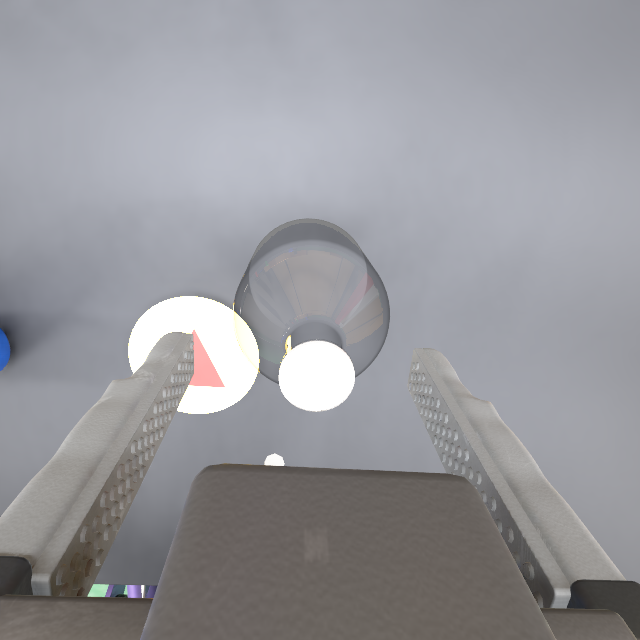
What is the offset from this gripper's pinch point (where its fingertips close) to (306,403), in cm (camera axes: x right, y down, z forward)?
(0.0, 2.0, 2.2)

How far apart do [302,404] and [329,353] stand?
2.6cm

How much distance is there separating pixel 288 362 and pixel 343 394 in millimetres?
28

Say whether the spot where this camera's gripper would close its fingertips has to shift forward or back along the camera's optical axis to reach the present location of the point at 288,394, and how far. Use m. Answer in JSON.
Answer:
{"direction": "forward", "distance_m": 0.020}

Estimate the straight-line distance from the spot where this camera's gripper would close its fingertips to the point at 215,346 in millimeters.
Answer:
206

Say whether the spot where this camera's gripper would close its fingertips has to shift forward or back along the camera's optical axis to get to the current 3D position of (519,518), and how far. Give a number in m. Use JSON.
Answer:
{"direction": "back", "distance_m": 0.079}

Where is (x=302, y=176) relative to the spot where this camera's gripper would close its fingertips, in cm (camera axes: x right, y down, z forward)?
(-0.6, -11.8, 15.3)

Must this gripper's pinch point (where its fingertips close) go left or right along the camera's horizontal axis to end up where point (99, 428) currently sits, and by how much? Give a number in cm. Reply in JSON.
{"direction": "left", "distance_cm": 4.5}

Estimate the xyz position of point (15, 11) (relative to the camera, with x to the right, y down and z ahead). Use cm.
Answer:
(-19.0, -19.3, 27.9)

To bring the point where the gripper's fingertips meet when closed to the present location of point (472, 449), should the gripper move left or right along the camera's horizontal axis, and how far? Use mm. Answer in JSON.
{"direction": "right", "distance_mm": 44}

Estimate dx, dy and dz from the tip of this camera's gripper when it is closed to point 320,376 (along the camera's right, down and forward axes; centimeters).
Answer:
(0.6, 0.8, 1.8)

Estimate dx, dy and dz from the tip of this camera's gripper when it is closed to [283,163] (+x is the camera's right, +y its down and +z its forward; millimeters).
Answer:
(-20, -126, 149)

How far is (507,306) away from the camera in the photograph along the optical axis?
362 millimetres

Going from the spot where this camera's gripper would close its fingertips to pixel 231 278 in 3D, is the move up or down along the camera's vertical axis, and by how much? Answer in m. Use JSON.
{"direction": "up", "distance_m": 0.047}

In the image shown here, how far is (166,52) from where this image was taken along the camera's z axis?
291mm

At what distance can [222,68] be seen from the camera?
11.62 inches

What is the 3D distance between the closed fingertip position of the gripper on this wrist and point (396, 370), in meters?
0.222

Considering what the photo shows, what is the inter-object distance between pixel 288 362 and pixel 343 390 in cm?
2.6

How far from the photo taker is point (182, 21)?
0.936ft

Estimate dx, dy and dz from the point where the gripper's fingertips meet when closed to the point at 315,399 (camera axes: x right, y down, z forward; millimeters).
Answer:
(4, 18, 21)
